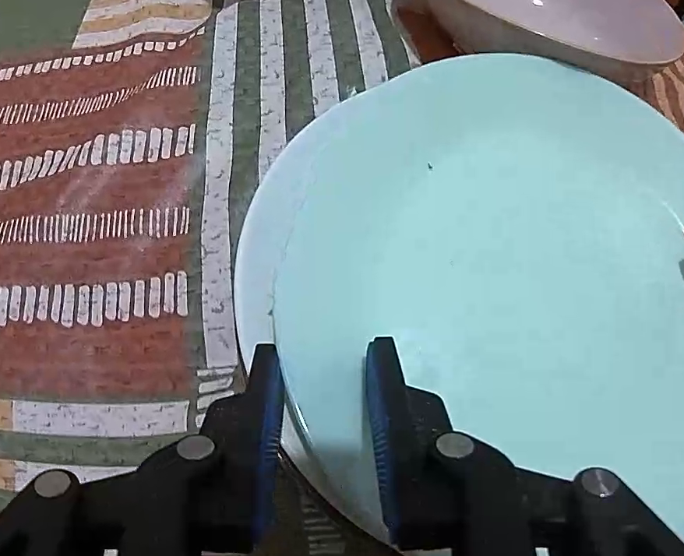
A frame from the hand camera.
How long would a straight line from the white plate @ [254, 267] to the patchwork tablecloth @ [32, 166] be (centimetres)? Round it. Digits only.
14

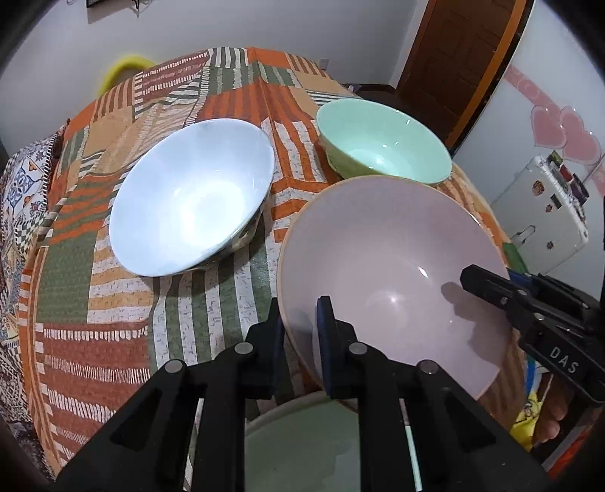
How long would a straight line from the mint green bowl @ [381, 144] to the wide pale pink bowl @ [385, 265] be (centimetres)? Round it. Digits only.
16

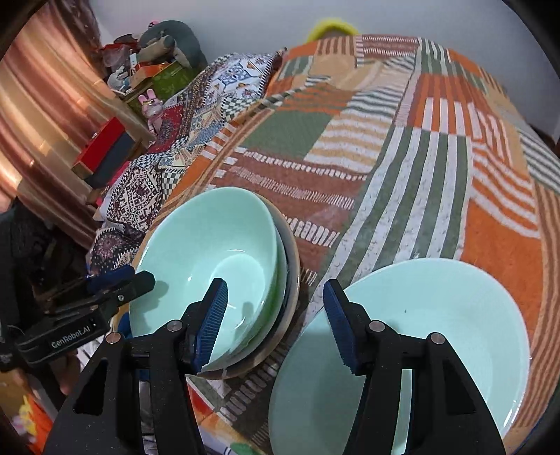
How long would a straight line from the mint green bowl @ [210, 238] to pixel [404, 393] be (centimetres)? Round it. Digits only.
20

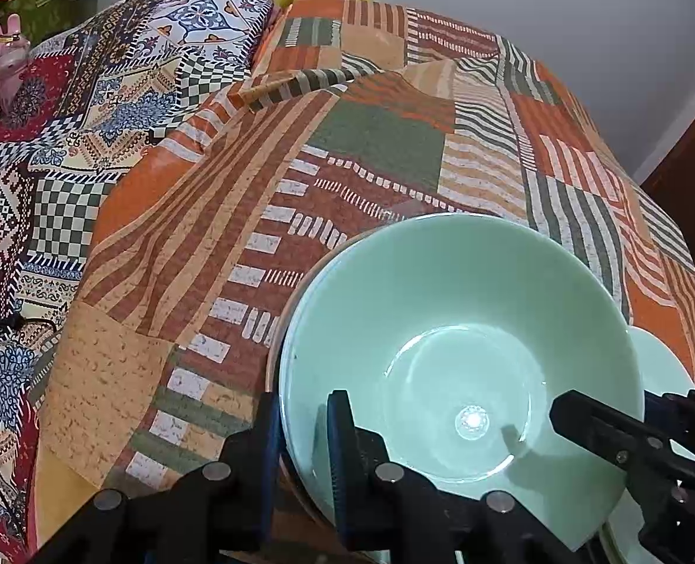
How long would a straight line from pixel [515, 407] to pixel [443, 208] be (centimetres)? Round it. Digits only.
16

